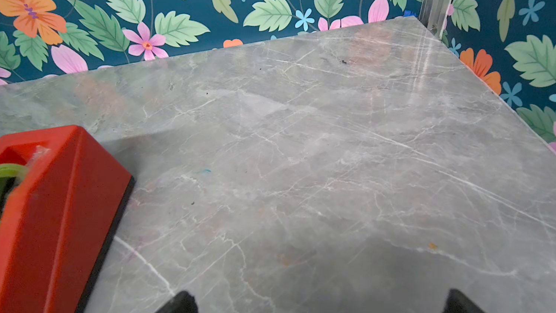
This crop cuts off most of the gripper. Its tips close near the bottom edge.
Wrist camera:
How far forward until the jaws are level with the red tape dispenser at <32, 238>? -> 0.044 meters
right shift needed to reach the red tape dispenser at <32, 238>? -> no
